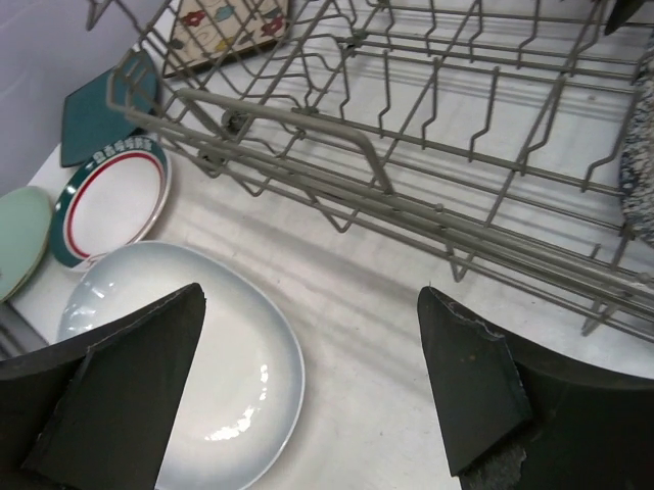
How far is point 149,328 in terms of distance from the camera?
0.335ft

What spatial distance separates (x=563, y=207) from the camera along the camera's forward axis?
0.318 meters

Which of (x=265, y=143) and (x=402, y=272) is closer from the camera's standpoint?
(x=402, y=272)

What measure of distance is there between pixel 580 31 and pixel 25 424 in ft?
1.481

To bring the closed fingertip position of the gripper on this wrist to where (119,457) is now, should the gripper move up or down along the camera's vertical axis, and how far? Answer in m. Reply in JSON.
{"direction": "down", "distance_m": 0.030}

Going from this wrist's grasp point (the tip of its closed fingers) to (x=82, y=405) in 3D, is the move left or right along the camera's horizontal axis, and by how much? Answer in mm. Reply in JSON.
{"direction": "left", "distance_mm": 40}

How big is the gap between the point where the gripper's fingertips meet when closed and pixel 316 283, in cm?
23.8

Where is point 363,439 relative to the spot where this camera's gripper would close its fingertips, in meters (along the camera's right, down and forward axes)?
(0.035, 0.134, 0.168)

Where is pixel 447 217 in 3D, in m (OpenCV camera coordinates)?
(0.059, -0.016, 0.198)

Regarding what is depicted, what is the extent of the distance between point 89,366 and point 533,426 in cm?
8.3

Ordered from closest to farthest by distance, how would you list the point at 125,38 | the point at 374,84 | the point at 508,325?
the point at 508,325
the point at 374,84
the point at 125,38

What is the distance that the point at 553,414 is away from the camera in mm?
63

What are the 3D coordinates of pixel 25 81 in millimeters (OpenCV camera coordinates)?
(-477, -268, 625)

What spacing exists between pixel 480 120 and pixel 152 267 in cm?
38.0

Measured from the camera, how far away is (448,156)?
38.2 centimetres

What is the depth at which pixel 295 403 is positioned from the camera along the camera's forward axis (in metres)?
0.319

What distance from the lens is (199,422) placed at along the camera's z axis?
0.364 metres

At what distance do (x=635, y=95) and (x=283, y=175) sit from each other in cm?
28.5

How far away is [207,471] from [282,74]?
40.1cm

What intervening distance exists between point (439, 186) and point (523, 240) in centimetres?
9.1

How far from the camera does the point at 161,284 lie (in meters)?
0.445

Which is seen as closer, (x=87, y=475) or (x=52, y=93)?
(x=87, y=475)

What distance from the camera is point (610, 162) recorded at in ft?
1.025

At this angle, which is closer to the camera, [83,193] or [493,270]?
[493,270]

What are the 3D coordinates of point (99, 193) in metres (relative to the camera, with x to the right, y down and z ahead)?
(-0.318, -0.080, 0.554)

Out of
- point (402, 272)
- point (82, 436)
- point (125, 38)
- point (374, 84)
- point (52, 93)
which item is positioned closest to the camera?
point (82, 436)

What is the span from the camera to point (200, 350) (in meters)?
0.396
